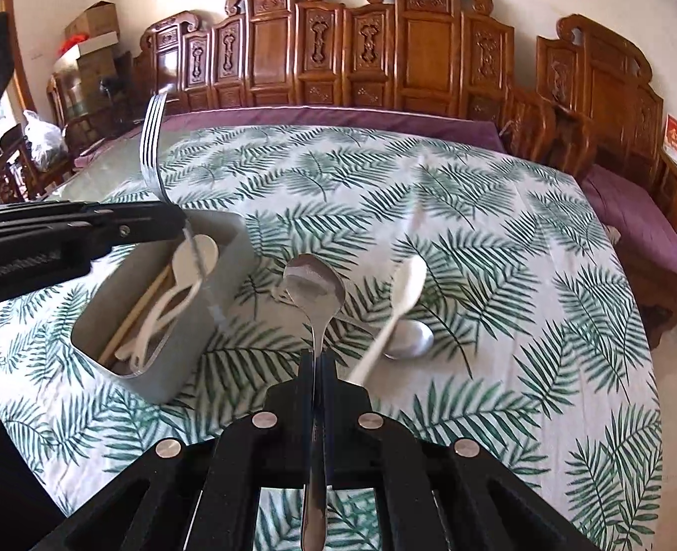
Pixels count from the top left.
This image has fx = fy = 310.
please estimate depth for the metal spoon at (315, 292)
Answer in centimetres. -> 14.5 cm
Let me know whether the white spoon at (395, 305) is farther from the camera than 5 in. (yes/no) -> yes
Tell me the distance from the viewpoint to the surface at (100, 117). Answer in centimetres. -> 124.9 cm
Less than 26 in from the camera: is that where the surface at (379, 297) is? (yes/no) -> yes
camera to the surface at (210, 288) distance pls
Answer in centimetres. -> 25.8 cm
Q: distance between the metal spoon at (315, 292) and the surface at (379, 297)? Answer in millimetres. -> 166 mm
